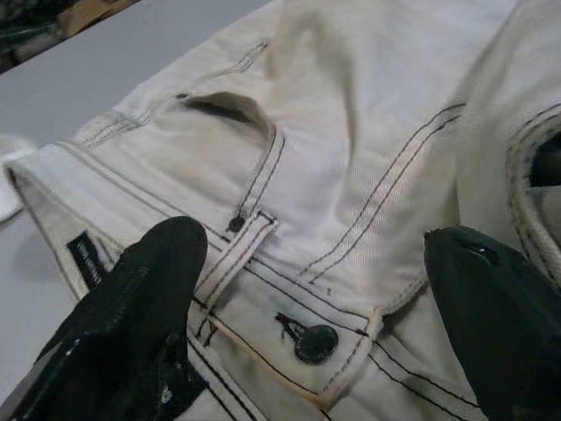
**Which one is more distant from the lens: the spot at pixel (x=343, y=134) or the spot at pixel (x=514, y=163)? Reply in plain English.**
The spot at pixel (x=343, y=134) is the more distant one.

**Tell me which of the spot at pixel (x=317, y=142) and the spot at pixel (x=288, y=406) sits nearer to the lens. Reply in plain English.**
The spot at pixel (x=288, y=406) is nearer the lens.

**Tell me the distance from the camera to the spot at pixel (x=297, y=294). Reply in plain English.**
115 millimetres.

